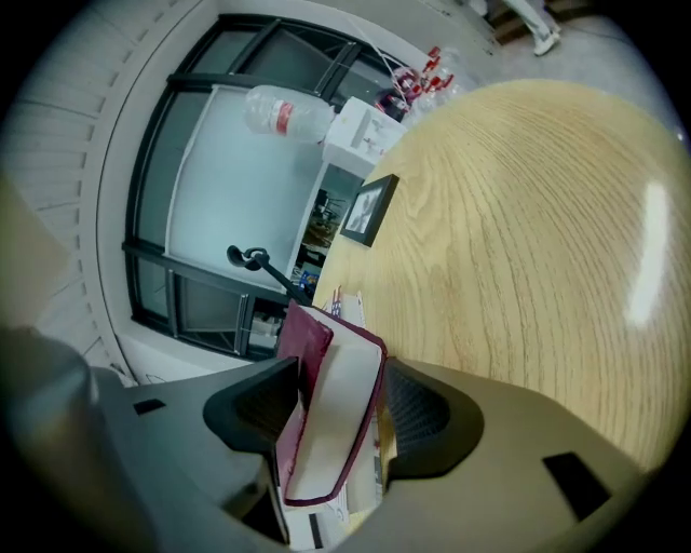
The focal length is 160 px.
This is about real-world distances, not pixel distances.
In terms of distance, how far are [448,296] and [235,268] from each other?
5.301 feet

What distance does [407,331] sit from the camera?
0.132 metres

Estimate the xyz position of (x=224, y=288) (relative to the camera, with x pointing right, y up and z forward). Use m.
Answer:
(-1.055, -0.094, 1.271)

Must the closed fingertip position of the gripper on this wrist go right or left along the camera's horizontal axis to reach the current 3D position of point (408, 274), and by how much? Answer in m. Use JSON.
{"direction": "right", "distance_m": 0.071}

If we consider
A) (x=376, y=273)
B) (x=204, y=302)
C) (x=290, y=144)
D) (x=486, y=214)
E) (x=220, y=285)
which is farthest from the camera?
(x=204, y=302)

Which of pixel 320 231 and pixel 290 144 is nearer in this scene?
pixel 290 144

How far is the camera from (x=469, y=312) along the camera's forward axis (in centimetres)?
8.7

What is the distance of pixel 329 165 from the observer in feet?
4.446

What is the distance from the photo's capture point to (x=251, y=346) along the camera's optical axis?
177.2 centimetres

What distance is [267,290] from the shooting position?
139.3 centimetres

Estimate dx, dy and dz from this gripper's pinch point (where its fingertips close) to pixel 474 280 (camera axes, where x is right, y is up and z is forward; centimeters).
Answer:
(9.3, 5.2, -1.7)

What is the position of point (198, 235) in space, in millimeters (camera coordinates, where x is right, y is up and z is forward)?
(-1267, 373, 1136)

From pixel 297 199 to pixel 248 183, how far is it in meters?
0.424

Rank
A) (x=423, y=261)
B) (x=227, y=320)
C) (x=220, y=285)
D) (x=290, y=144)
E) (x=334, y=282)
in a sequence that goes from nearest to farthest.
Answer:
(x=423, y=261) → (x=334, y=282) → (x=290, y=144) → (x=220, y=285) → (x=227, y=320)

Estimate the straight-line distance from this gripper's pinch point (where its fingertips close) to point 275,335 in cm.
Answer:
194.1

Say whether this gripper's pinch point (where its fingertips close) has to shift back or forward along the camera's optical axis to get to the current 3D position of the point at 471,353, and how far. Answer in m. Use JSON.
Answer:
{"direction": "back", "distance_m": 0.029}

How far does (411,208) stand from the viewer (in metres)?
0.169

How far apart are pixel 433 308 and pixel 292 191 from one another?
1.408 metres

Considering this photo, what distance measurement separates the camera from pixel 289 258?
142.3cm

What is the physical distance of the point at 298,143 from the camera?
107.0 cm

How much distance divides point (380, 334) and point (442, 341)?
0.072 m

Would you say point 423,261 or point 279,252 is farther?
point 279,252

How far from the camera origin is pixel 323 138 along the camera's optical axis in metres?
0.711

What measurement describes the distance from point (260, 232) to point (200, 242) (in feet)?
1.907

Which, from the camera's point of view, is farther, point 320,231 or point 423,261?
point 320,231

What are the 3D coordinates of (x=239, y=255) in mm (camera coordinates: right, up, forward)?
(-575, 128, 818)

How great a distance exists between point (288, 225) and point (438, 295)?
1394 mm
